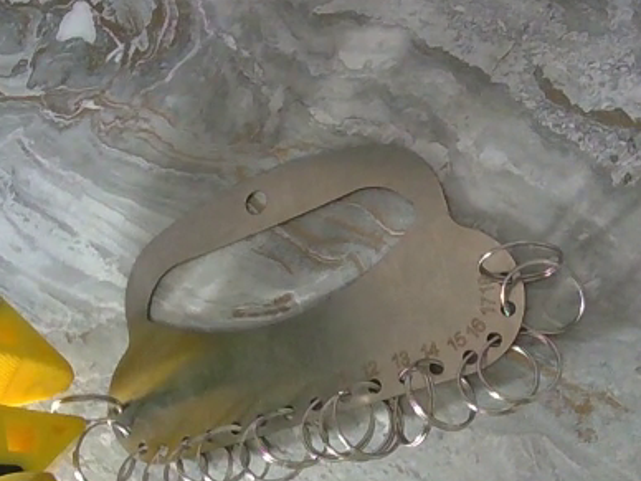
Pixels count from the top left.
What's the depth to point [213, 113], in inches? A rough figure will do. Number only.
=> 9
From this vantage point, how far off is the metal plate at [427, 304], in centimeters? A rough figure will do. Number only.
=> 19
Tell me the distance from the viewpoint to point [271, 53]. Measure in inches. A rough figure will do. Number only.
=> 9
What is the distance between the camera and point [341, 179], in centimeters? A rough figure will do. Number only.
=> 21
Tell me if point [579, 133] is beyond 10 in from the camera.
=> no
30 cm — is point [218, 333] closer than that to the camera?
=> yes
